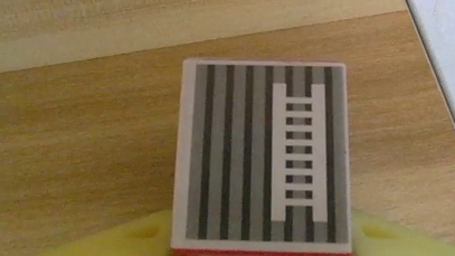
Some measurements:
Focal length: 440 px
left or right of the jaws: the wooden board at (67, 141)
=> Left, as far as I can tell.
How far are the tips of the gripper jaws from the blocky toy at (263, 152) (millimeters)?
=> Around 34 millimeters, I'd say.
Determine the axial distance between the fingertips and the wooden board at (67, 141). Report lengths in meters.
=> Approx. 0.013 meters.
